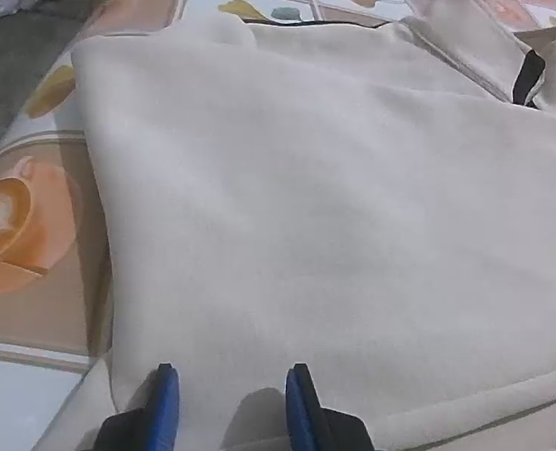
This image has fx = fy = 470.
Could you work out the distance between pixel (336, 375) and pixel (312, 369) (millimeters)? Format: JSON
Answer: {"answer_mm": 7}
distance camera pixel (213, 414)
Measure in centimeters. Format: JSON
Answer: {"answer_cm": 11.4}
